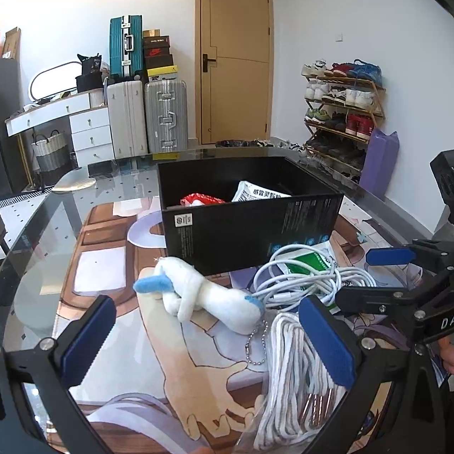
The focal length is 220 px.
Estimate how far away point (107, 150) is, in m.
1.641
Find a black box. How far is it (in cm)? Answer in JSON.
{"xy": [220, 238], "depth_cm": 17.9}
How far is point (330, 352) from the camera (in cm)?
6.8
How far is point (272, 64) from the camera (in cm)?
194.7
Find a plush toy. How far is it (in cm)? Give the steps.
Position in the image: (184, 289)
Opposite edges: (187, 321), (208, 280)
Size in the image = √((208 - 187)² + (321 - 280)²) = 46 px
True size ≈ 3.3 cm
Distance = focal length · true size / size in the image = 220 · 3.3 / 46 = 15.8 cm
